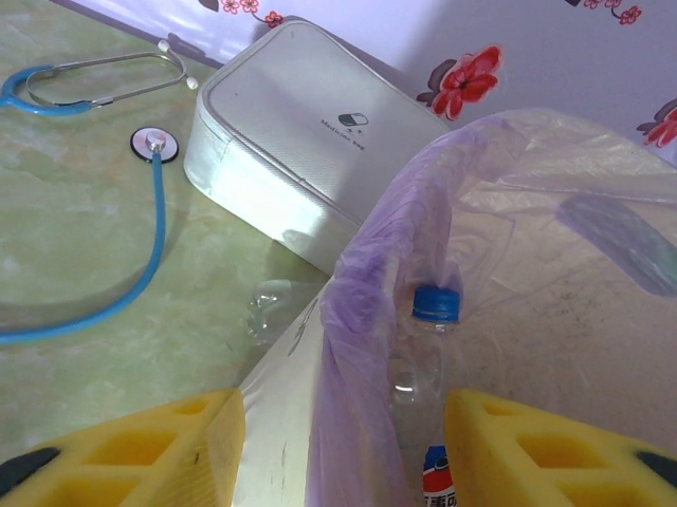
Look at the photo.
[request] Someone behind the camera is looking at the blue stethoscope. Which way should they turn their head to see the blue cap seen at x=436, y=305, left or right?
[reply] right
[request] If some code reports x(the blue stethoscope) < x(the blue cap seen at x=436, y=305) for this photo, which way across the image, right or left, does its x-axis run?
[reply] right
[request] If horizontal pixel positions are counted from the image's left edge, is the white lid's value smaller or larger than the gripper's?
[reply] smaller
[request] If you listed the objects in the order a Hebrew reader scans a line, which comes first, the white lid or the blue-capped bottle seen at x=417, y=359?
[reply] the blue-capped bottle
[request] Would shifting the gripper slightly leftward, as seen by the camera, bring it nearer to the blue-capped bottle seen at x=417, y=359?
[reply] no
